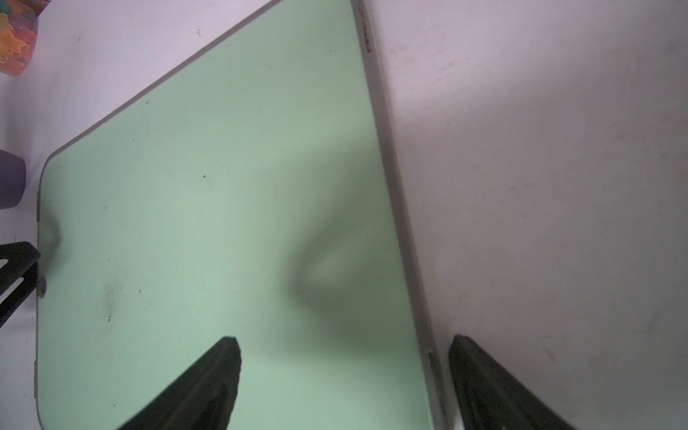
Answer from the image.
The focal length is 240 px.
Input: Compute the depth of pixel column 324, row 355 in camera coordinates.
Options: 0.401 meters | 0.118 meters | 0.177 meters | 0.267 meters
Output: 0.118 meters
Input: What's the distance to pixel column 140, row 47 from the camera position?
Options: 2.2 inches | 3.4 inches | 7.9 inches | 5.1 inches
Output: 7.9 inches
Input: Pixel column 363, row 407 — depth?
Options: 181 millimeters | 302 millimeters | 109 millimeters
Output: 109 millimeters
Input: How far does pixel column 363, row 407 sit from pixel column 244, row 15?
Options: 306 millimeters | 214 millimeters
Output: 214 millimeters
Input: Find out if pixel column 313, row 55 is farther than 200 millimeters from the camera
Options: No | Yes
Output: No
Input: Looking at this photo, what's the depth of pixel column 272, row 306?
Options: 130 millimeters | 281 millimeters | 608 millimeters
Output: 130 millimeters
